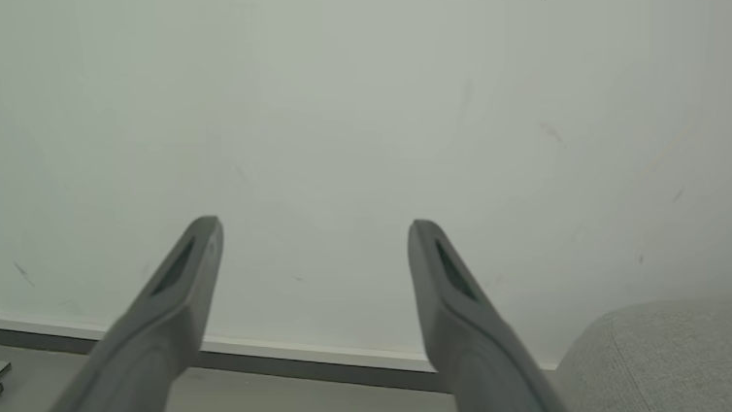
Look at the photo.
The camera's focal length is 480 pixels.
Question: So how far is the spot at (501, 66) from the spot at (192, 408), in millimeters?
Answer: 698 millimeters

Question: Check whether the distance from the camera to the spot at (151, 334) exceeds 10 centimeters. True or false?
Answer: false

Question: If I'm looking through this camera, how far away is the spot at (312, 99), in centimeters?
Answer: 64.0 centimeters

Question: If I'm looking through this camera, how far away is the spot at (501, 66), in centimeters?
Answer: 59.6 centimeters

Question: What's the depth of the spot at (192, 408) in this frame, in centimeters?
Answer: 75.7 centimeters

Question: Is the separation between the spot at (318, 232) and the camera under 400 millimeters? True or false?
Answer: false

